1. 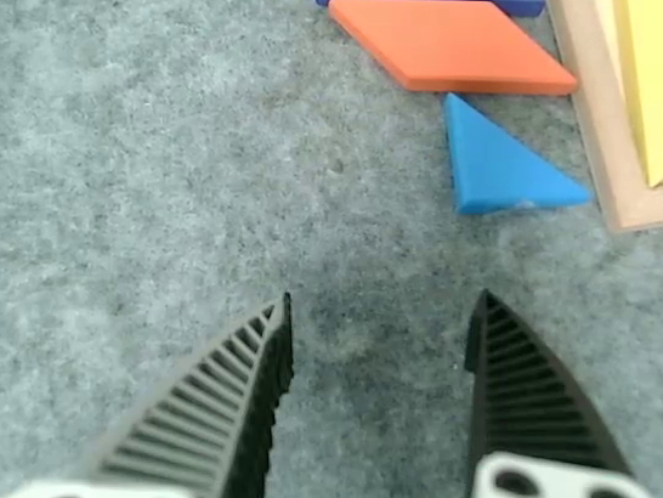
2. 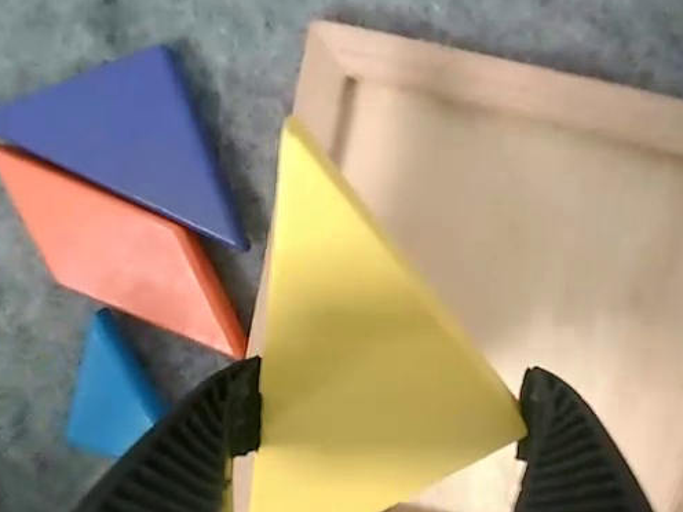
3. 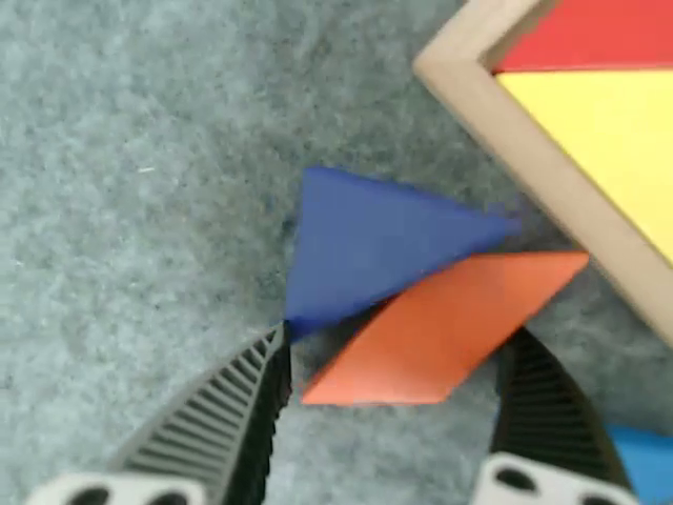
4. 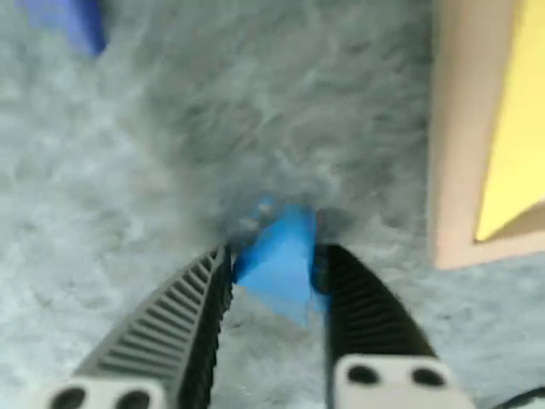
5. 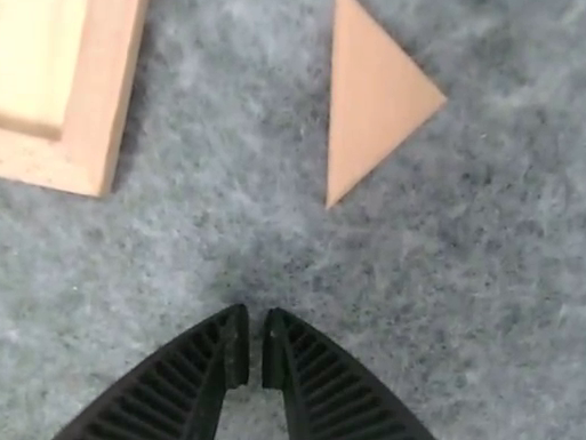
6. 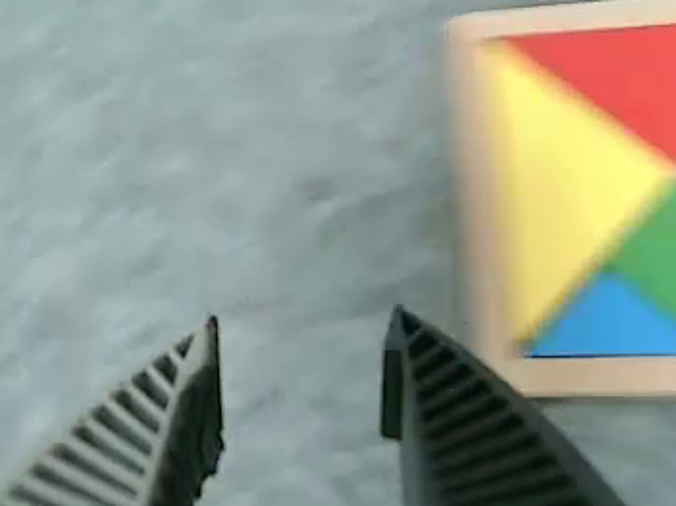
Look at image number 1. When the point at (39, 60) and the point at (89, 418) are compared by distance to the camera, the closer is the point at (89, 418).
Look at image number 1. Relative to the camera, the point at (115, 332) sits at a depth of 5.9 in.
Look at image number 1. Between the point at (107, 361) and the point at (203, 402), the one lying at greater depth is the point at (107, 361).
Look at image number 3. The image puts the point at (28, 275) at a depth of 5.3 in.
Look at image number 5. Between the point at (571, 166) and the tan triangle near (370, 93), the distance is 2.3 in.
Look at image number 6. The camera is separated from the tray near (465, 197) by 10.5 in.
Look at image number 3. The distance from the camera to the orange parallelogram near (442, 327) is 4.4 in.
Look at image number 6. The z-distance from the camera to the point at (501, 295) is 10.1 in.
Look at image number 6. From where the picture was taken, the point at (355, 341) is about 10.3 in away.
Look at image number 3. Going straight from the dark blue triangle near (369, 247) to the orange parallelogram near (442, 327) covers 1.0 in.
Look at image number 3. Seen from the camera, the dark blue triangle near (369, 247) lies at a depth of 4.2 in.
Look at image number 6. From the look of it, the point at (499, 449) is 3.9 in from the camera.
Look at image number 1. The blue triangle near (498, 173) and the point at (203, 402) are 3.7 in apart.
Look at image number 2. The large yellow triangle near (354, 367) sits 4.3 in from the camera.
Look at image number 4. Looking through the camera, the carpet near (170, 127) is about 3.7 in away.
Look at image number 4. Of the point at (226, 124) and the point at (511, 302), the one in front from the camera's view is the point at (226, 124).
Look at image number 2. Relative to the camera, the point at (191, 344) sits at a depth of 6.2 in.
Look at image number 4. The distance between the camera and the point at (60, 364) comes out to 7.1 in.
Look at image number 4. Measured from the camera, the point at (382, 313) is 3.8 in away.
